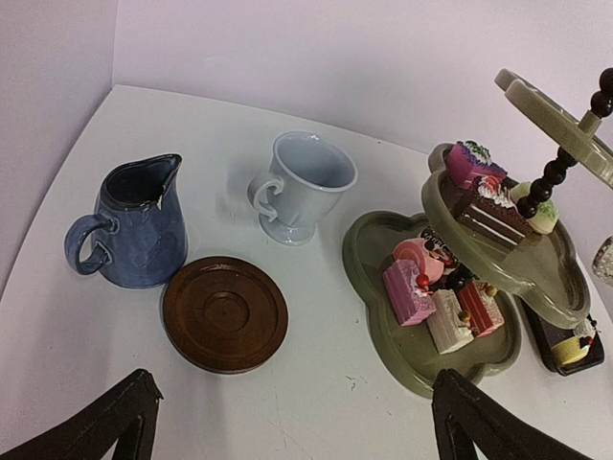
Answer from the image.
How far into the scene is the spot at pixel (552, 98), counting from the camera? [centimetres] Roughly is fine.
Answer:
54
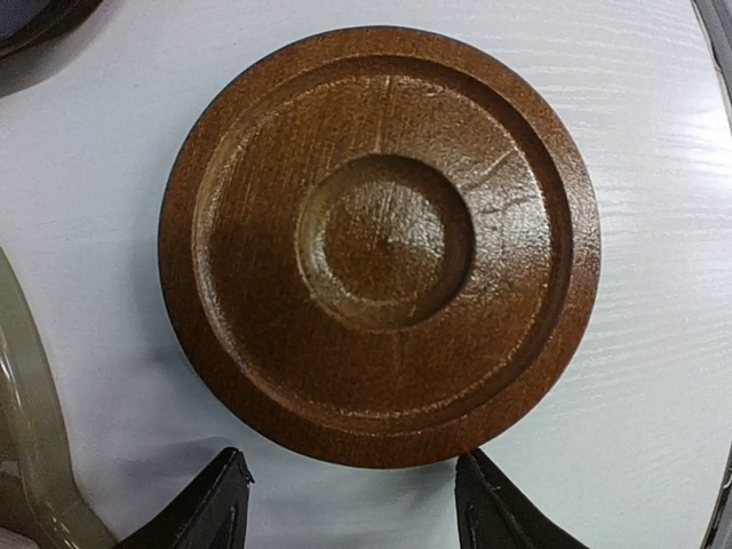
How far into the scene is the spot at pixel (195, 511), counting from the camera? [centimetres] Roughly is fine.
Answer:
6
